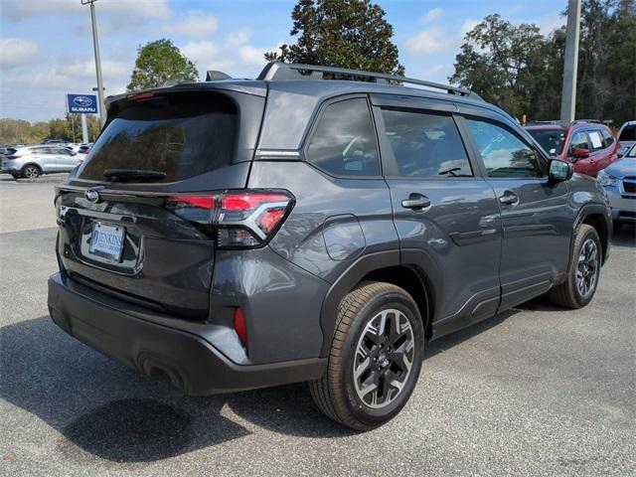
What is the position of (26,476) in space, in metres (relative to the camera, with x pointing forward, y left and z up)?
(2.66, 1.38, -1.12)

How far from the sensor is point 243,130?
258 centimetres

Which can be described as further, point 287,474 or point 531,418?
point 531,418

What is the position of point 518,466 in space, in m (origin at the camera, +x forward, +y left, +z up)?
(2.72, -0.96, -1.10)

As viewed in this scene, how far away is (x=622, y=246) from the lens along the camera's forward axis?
827 cm

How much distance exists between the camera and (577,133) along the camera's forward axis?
33.9 feet

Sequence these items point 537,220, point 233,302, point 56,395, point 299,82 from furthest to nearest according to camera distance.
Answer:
point 537,220 > point 56,395 > point 299,82 > point 233,302

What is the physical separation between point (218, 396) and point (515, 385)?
189cm

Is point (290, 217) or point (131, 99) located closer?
point (290, 217)

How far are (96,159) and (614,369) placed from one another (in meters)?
3.63

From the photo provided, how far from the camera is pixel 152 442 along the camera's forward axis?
2.95 meters

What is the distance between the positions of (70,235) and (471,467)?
251 cm

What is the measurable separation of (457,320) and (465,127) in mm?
1293

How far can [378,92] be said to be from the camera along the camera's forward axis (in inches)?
128

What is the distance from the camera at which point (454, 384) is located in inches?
143

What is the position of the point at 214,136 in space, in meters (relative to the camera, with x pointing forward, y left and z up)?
(2.64, 0.49, 0.48)

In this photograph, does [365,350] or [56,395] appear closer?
[365,350]

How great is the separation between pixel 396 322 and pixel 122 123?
1916 mm

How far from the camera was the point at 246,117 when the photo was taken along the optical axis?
8.57ft

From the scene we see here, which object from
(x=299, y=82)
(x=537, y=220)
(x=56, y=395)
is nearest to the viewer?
(x=299, y=82)

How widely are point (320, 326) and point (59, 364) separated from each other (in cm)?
230

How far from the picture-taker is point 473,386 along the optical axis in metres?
3.60

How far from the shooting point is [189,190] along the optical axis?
2.52 metres
